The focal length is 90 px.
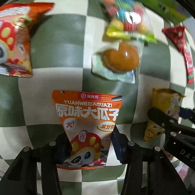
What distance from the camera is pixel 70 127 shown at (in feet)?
0.262

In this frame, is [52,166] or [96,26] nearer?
[52,166]

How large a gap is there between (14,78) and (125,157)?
196 mm

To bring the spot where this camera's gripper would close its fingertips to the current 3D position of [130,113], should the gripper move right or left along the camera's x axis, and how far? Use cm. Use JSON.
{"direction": "right", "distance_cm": 7.4}

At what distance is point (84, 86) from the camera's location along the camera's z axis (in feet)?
0.464

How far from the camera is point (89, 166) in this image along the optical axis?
0.087m

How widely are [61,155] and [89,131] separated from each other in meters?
0.035

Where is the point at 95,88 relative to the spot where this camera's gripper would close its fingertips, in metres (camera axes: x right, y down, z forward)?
(0.007, -0.054, 0.017)

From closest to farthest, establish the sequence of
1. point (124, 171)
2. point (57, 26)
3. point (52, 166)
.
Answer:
1. point (52, 166)
2. point (57, 26)
3. point (124, 171)

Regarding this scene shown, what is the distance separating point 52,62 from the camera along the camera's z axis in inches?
4.87

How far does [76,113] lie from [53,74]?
0.083 m

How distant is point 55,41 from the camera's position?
11.7cm

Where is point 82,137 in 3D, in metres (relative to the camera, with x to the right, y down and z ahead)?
(-0.014, 0.038, 0.083)

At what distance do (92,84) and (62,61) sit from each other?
0.196 ft

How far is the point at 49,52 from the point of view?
0.391ft

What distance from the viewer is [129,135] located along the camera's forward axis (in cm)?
16.9

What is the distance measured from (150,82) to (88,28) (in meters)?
0.156

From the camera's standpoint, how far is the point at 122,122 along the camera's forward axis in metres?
0.166

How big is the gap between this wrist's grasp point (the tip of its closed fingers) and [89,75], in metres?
0.076

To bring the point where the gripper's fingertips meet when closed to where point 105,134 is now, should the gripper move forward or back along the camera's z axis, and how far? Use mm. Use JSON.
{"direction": "back", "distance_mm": 40}

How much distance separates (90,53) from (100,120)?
10.5 centimetres

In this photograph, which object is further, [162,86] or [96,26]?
[162,86]

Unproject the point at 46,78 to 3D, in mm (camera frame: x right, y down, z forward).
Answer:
(-78, -31, 125)

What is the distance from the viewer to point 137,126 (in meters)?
0.174

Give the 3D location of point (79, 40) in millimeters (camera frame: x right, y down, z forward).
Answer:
(-28, -94, 127)

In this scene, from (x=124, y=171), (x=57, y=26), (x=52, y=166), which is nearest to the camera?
(x=52, y=166)

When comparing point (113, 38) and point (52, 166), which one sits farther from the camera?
point (113, 38)
